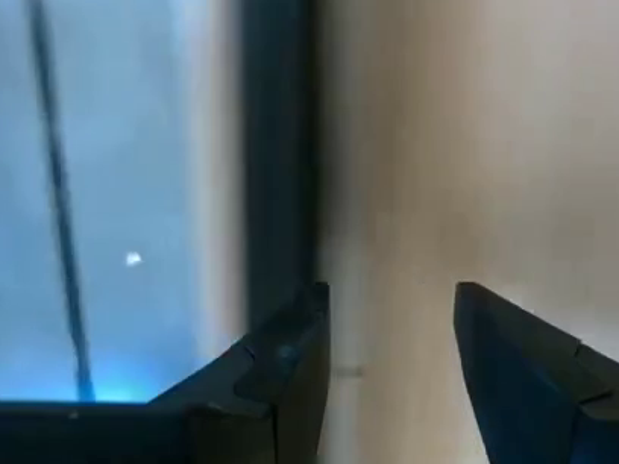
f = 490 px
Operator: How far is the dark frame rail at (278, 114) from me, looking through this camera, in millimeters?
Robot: roughly 115 millimeters
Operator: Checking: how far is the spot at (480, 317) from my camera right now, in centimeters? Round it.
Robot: roughly 9 centimeters
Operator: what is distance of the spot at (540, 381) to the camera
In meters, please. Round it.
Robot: roughly 0.07 meters
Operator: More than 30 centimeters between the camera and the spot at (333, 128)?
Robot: no
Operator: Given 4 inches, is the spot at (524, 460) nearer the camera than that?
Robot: yes
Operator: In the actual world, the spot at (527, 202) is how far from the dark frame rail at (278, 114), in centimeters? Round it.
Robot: roughly 6 centimeters
